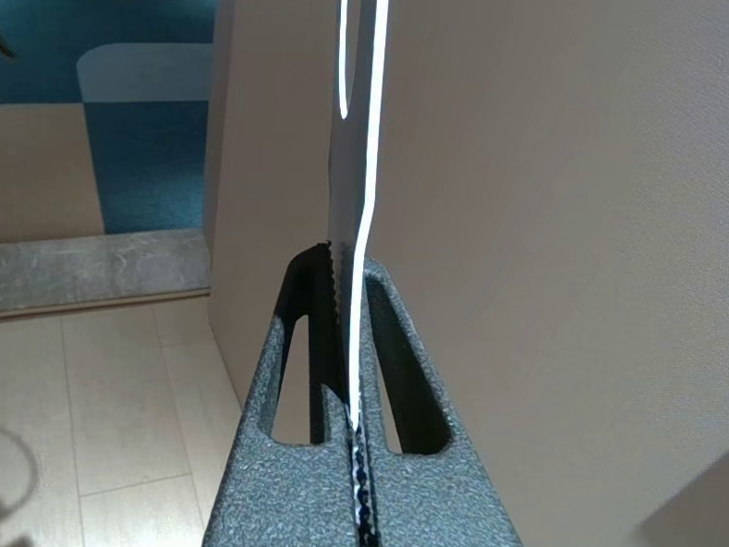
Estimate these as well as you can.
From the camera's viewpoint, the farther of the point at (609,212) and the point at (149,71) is the point at (149,71).
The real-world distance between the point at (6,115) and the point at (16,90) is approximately 0.6 ft.
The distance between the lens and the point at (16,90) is 6.3 ft.
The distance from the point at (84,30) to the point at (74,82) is 1.6 ft.
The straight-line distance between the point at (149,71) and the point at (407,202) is 6.4 ft.
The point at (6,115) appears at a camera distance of 5.9 ft.
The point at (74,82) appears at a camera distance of 6.6 ft.
